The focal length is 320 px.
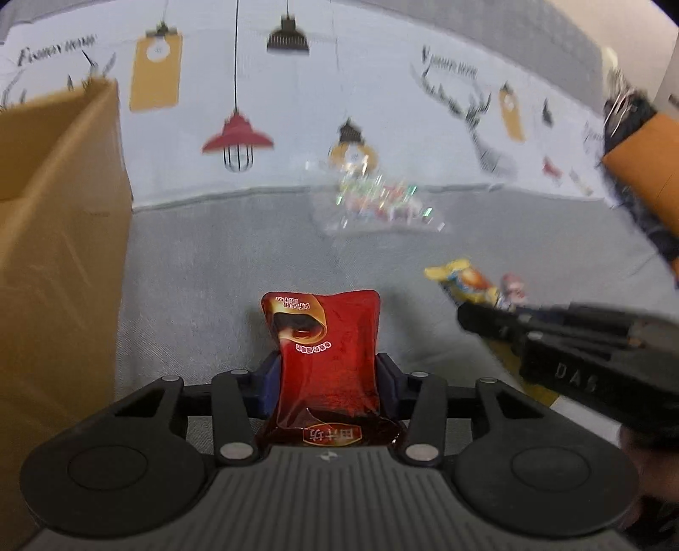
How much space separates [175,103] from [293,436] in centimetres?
34.0

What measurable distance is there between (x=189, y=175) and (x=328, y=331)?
0.230 metres

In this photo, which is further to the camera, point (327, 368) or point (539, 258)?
point (539, 258)

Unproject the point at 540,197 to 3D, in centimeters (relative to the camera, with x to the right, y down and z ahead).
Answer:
(35.7, -14.9, 45.0)

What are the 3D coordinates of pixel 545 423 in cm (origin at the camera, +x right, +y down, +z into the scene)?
(5.4, 3.6, 6.2)

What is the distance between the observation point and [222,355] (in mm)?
192

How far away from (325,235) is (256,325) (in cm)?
10.6

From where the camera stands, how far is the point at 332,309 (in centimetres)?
16.8

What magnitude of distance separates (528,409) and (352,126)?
1.175ft

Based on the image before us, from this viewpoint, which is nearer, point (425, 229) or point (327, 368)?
point (327, 368)

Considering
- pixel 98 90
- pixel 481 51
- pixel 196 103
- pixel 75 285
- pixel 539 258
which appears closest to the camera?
pixel 75 285

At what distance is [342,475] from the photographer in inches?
2.16

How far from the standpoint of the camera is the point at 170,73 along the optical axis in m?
0.266

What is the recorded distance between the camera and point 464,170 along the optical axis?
401mm

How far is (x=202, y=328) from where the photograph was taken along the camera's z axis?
20.1 cm

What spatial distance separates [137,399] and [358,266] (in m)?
0.206

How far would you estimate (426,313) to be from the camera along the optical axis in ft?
0.805

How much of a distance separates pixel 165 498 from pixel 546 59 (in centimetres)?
90.3

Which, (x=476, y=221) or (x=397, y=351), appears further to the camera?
(x=476, y=221)

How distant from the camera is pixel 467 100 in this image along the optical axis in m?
0.436

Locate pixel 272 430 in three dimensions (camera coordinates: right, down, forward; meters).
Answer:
(-0.026, 0.061, 0.121)

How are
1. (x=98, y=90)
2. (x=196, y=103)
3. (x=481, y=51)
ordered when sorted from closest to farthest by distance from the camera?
1. (x=98, y=90)
2. (x=196, y=103)
3. (x=481, y=51)

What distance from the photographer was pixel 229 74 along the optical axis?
29.2 cm
